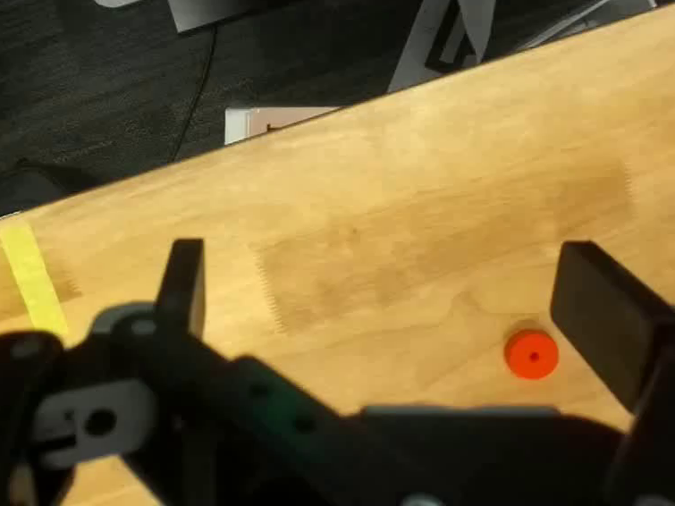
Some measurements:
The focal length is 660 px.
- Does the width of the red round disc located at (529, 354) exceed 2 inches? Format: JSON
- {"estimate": false}
